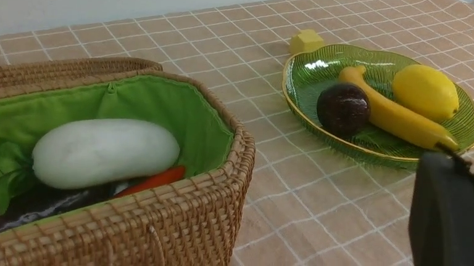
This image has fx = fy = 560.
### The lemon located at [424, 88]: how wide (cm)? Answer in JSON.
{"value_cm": 9.0}

